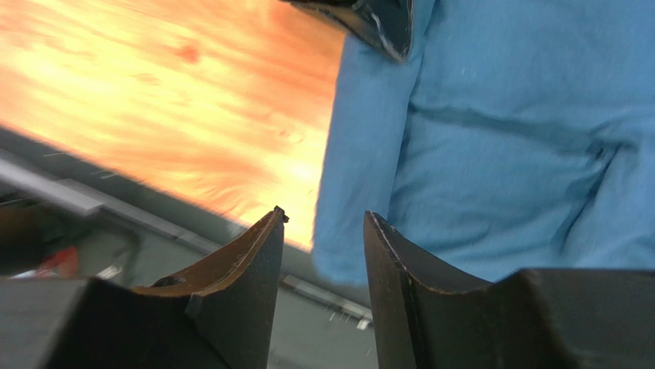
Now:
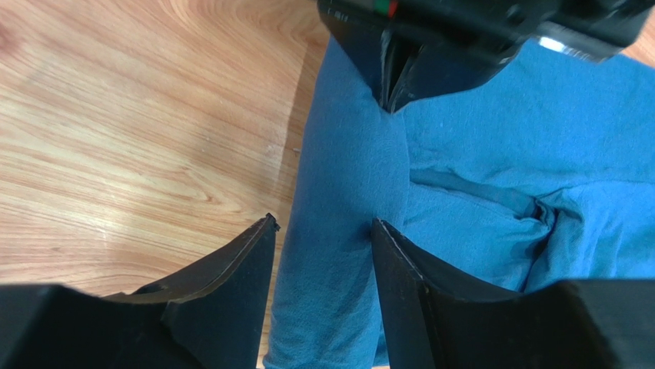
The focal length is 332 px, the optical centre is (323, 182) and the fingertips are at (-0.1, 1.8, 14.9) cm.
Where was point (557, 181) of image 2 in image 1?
[614, 112]
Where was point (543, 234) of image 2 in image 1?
[596, 170]
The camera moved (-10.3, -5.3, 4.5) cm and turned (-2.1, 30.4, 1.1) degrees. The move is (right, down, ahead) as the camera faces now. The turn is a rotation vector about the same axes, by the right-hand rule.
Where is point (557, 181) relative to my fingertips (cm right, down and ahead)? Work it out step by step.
Match in image 1: (614, 112)
Lens distortion: small
With the camera's turn undone = (614, 112) rotated by (2.1, -30.4, -1.1) degrees = (386, 114)
Shift in x = 386 − 557 = -171 px
Pixels from centre = 386 − 323 = 63 px
Depth = (focal length × move right − pixels from centre × move ahead) ÷ shift = (332 × (-10.3) − 63 × 4.5) ÷ (-171) = (-3419.6 − 283.5) ÷ (-171) = -3703.1 ÷ (-171) = 21.7 cm
Right of the camera ≈ 15.5 cm
Down from the camera ≈ 0.0 cm
Offset = (right, down, depth) − fingertips = (15.5, 0.0, 21.7) − (-0.1, 1.8, 14.9) = (15.6, -1.8, 6.8) cm
Between the fingers? no
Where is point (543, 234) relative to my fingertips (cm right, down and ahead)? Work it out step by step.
Match in image 1: (596, 170)
Lens distortion: small
With the camera's turn undone = (596, 170) rotated by (2.1, -30.4, -1.1) degrees = (376, 159)
Shift in x = 376 − 543 = -167 px
Pixels from centre = 376 − 323 = 53 px
Depth = (focal length × move right − pixels from centre × move ahead) ÷ shift = (332 × (-10.3) − 53 × 4.5) ÷ (-167) = (-3419.6 − 238.5) ÷ (-167) = -3658.1 ÷ (-167) = 21.9 cm
Right of the camera ≈ 14.7 cm
Down from the camera ≈ 3.5 cm
Offset = (right, down, depth) − fingertips = (14.7, 3.5, 21.9) − (-0.1, 1.8, 14.9) = (14.8, 1.7, 7.0) cm
Between the fingers? no
